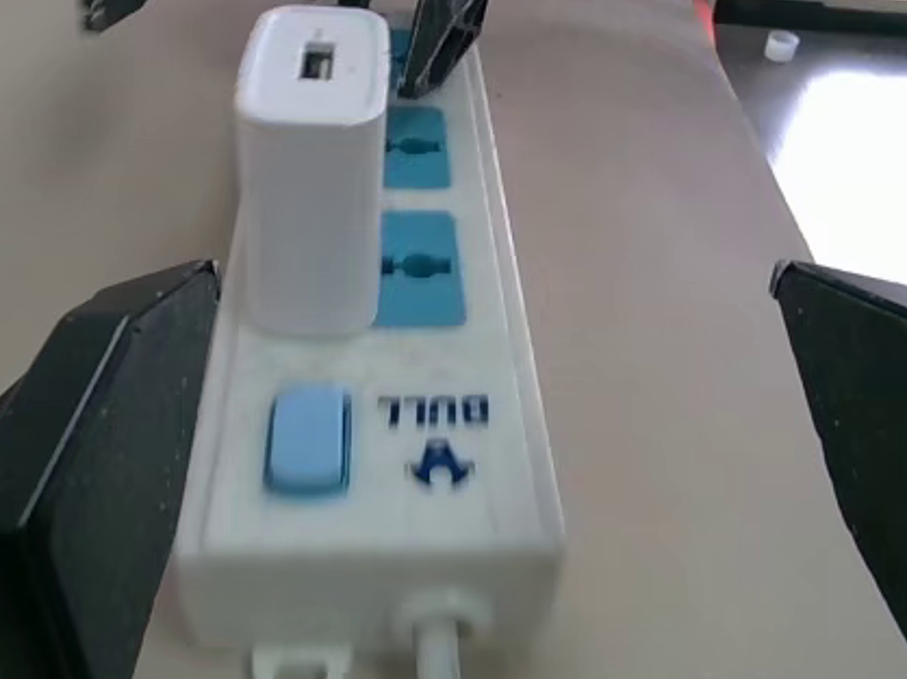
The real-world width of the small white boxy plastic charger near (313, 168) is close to 1 in.
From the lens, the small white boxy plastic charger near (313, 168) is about 5 in away.
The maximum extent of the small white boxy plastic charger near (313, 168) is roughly 2 in.
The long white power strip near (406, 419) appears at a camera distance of 6 in.
